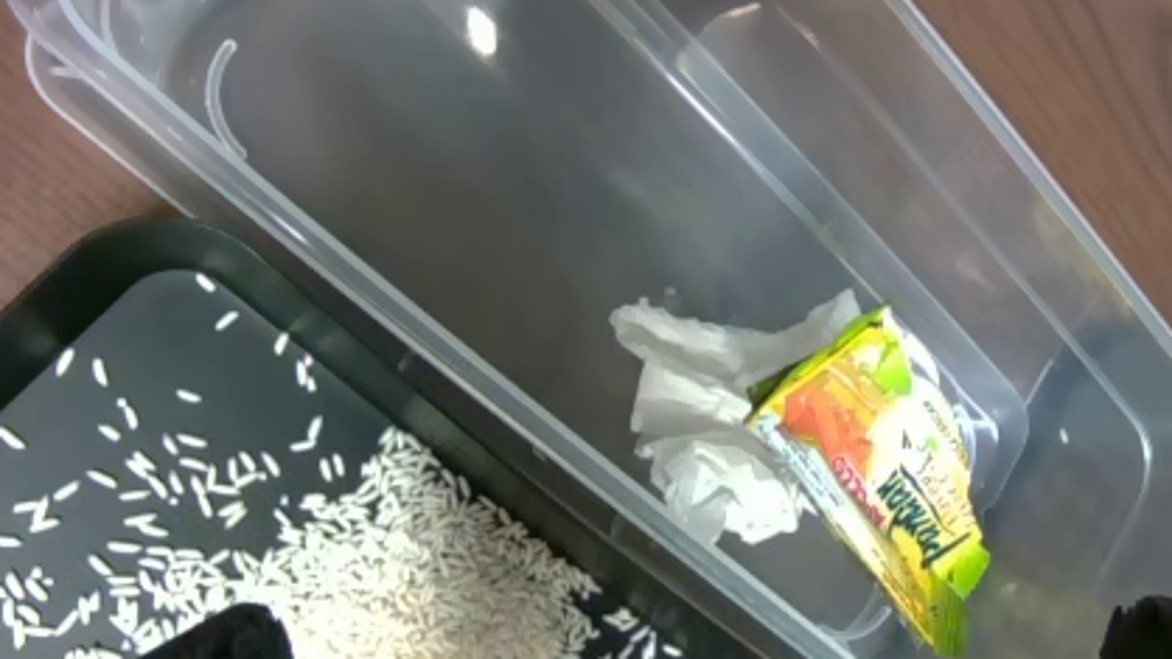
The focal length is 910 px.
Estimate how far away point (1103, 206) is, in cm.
39.7
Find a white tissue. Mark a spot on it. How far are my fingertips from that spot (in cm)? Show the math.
Where the fingertips would meet: pixel (685, 649), depth ~ 9.5 cm
White tissue: pixel (716, 478), depth ~ 26.2 cm
Ahead = object depth - fingertip depth = 26.2 - 9.5 = 16.7 cm
Right of the fingertips ~ 0.7 cm
Down from the fingertips ~ 1.0 cm
Straight-line distance = sqrt(ahead**2 + right**2 + down**2) = sqrt(16.7**2 + 0.7**2 + 1.0**2) = 16.7 cm
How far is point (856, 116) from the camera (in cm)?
27.3
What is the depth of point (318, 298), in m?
0.249
